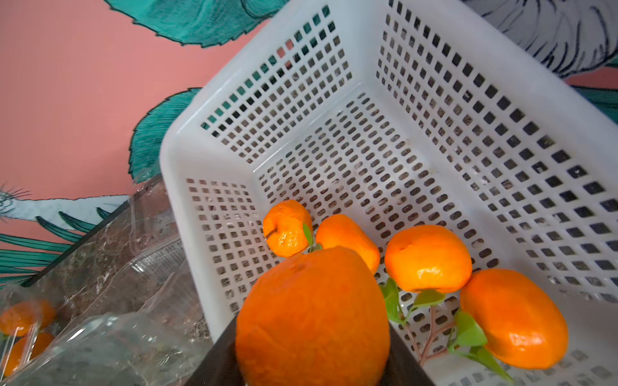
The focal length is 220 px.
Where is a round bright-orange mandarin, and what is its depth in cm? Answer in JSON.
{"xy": [313, 317], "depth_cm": 6.3}
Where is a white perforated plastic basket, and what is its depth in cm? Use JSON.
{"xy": [187, 156], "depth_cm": 22.9}
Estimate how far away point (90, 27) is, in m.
0.207
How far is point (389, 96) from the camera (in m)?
0.235
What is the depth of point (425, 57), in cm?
17.1
